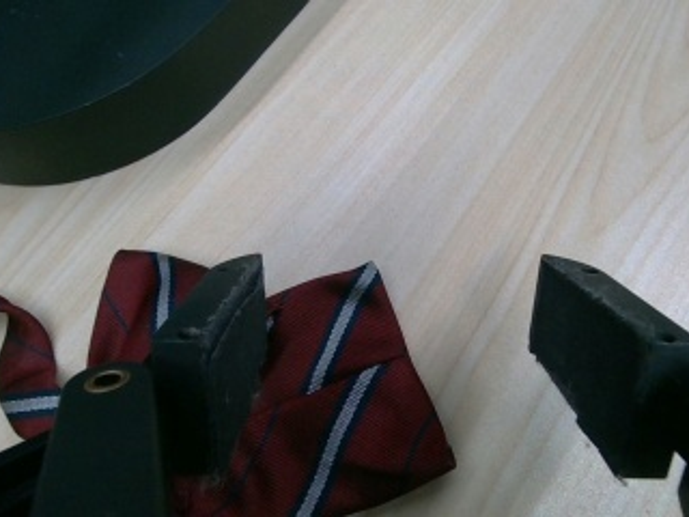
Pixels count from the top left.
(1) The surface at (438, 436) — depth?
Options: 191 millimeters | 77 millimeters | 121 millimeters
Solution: 121 millimeters
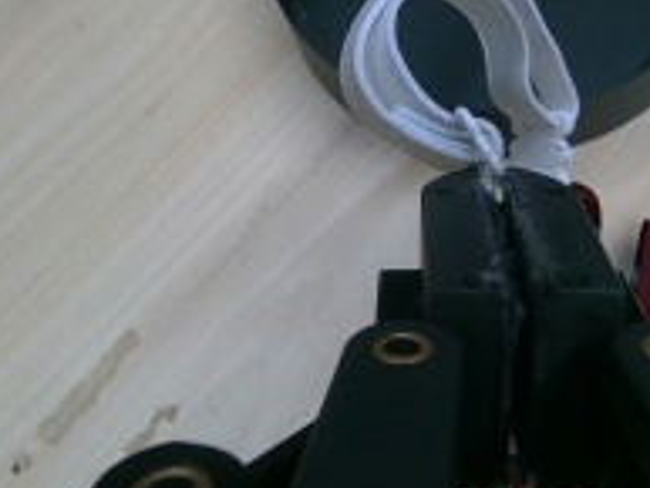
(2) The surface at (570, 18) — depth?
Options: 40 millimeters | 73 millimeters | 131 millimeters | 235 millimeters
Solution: 235 millimeters
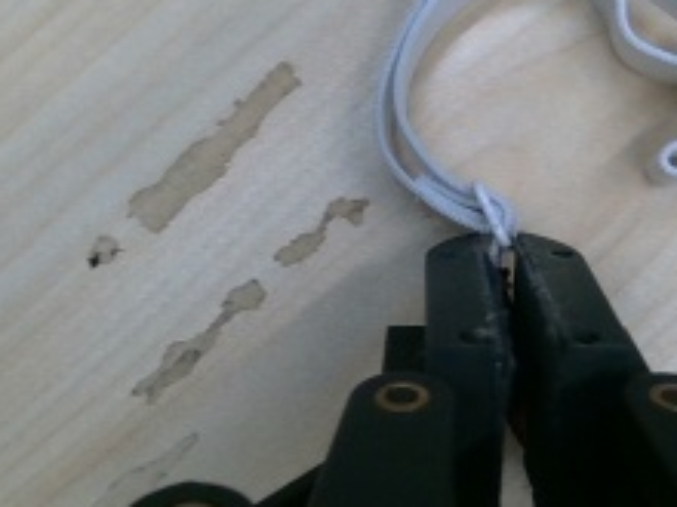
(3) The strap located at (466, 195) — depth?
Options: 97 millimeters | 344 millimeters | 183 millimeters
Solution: 97 millimeters
